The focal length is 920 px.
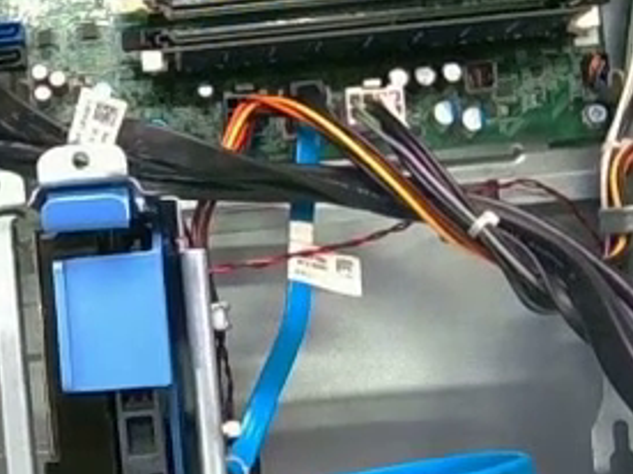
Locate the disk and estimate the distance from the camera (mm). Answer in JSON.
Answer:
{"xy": [107, 325], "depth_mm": 172}

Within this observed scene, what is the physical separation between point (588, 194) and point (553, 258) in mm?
76

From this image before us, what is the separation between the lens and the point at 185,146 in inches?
9.75

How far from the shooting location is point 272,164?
259mm

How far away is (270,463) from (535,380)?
0.10m

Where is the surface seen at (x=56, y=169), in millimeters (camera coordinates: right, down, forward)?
(-50, -13, 171)

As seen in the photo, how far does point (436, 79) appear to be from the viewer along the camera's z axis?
32.7 cm

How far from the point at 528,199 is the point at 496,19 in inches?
2.58

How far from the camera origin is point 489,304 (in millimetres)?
346

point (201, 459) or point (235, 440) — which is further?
point (235, 440)

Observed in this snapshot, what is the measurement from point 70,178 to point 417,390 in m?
0.20

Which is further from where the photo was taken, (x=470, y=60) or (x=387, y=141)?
(x=470, y=60)

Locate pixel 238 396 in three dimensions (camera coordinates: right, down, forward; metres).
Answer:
(-0.029, 0.058, 0.330)

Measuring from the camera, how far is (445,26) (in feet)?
1.02

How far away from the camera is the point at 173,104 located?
0.31 m

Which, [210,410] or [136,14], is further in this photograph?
[136,14]

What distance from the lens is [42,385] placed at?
175mm

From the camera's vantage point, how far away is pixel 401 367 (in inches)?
13.38
